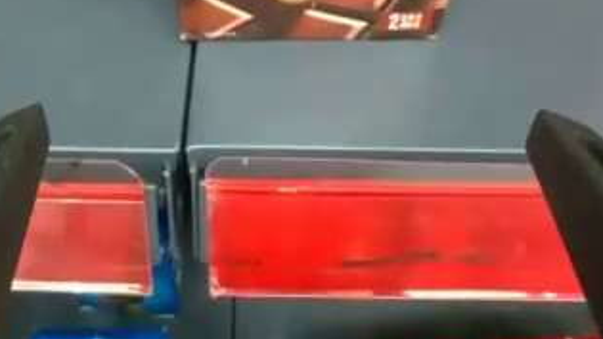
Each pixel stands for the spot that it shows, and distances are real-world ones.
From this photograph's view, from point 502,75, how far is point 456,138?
3.3cm

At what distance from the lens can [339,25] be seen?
0.213 m

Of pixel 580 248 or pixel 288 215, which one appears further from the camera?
pixel 288 215

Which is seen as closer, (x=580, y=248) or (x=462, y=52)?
(x=580, y=248)

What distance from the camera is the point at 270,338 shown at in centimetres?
57.2

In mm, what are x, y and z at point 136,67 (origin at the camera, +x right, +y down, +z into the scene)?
(-58, -35, 213)

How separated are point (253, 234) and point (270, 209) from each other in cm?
1.0

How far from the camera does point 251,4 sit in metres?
0.205

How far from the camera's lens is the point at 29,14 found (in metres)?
0.228

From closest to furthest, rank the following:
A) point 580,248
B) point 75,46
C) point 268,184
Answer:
1. point 580,248
2. point 268,184
3. point 75,46

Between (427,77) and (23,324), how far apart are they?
1.598ft

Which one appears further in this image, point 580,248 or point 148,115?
point 148,115

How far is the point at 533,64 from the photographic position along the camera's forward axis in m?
0.218

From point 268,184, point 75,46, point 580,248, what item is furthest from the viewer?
point 75,46

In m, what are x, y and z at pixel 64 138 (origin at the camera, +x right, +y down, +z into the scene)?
(-0.076, -0.010, 0.193)

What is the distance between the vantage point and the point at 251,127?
0.196m

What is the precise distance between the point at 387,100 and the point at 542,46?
2.44 inches

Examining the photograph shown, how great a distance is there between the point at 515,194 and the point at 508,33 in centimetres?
6.7

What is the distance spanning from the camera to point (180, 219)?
20.4 centimetres

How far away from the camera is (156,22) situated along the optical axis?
8.97 inches

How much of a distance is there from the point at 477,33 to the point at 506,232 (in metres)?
0.073

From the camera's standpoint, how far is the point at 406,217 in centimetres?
19.1

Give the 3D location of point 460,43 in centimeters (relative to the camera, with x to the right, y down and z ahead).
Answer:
(5.5, -4.4, 22.2)
